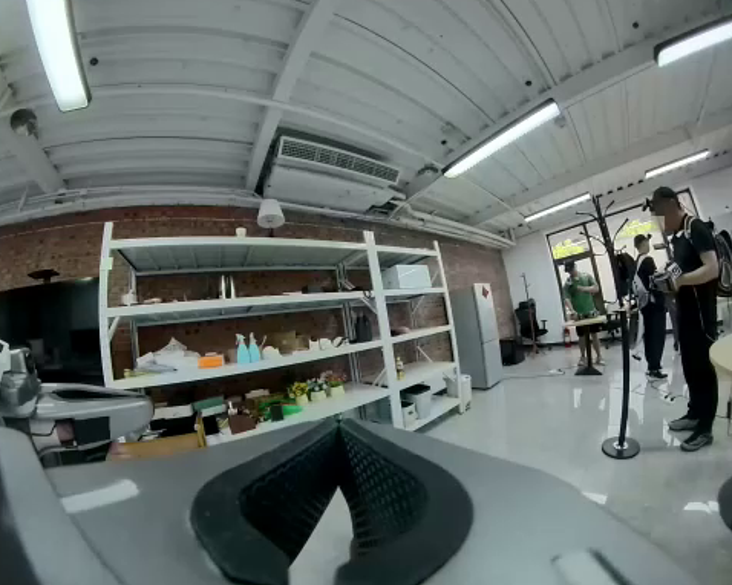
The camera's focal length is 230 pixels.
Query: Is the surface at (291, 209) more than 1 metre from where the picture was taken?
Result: Yes
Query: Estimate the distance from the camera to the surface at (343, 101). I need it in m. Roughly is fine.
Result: I'd estimate 1.6 metres.
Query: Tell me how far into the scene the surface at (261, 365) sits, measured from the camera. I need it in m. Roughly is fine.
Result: 1.3 metres from the camera.
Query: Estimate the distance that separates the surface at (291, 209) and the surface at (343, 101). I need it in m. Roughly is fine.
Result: ~1.1 metres
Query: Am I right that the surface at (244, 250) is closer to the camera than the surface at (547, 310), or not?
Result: Yes
